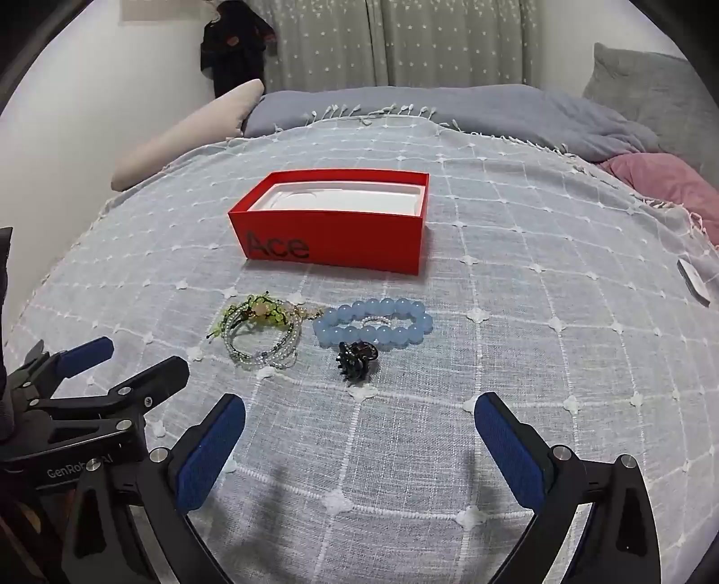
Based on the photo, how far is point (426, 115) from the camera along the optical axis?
578 millimetres

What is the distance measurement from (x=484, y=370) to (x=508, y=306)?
2.55 inches

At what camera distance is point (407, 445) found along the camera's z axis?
0.142m

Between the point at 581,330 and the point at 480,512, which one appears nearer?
the point at 480,512

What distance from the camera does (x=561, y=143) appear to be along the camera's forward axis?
0.513 m

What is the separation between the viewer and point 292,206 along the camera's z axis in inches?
10.04

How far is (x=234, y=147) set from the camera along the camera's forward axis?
0.616 metres

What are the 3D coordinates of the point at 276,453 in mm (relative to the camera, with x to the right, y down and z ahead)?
(-50, 81, 145)

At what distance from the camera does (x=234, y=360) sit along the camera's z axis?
19.0cm

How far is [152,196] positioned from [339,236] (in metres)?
0.631

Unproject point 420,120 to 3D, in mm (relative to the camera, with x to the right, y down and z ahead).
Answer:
(154, -505, 573)

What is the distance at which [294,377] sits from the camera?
0.588ft

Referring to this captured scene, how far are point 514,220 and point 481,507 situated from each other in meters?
0.300

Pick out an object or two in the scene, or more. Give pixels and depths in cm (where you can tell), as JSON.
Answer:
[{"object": "pale blue bead bracelet", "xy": [373, 328]}, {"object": "small dark ring", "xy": [357, 357]}, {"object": "small white card", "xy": [694, 281]}, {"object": "beige pillow", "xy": [189, 135], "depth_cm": 64.4}, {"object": "bedspread", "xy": [517, 360], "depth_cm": 16.8}]

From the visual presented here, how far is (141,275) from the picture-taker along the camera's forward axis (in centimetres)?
28.3

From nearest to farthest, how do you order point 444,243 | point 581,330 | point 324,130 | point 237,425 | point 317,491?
point 237,425 < point 317,491 < point 581,330 < point 444,243 < point 324,130

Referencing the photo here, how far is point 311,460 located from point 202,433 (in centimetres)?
8.3

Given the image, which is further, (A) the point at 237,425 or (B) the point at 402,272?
(B) the point at 402,272
